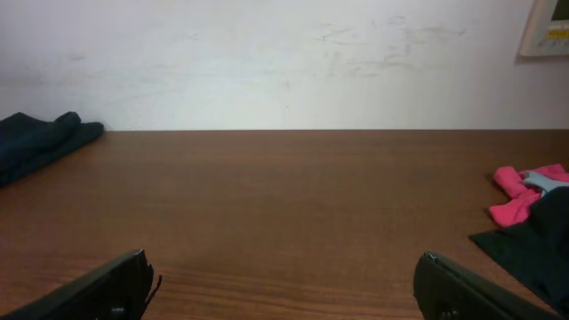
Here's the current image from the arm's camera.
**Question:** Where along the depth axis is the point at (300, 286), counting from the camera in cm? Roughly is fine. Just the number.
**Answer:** 28

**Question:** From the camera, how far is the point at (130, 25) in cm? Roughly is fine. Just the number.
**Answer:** 57

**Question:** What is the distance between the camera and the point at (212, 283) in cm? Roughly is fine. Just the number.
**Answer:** 30

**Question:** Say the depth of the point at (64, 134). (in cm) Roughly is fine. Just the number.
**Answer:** 60

